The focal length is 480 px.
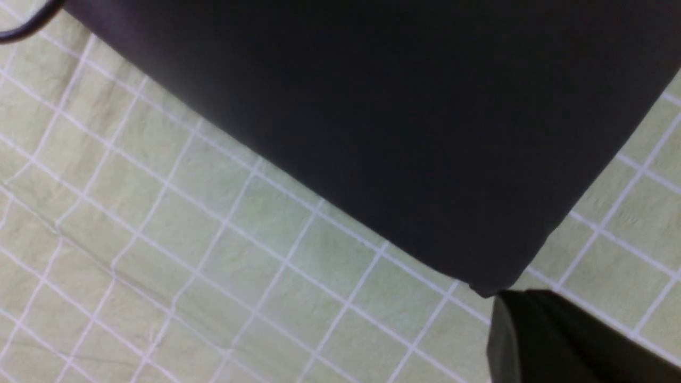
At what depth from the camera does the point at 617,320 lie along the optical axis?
27.8 centimetres

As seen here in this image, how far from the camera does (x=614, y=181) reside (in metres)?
0.27

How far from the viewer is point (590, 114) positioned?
0.874 feet

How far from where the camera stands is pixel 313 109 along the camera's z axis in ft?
0.96

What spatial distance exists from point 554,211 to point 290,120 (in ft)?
0.54

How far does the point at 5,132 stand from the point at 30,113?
2.5 centimetres

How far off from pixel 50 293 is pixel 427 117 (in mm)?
291

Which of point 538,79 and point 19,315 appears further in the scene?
point 19,315

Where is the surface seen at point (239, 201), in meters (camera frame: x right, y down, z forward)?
(-0.073, 0.001, 0.315)

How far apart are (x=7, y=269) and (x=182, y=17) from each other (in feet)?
0.74

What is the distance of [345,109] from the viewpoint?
0.946 feet

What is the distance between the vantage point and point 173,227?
1.066 ft

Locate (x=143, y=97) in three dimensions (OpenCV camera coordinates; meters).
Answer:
(-0.137, -0.068, 0.322)

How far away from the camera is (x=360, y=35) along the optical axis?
28.1 centimetres

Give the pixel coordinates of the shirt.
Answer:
(372,106)

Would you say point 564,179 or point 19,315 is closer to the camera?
point 564,179

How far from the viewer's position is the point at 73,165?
335 millimetres

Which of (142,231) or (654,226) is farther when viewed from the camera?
(142,231)
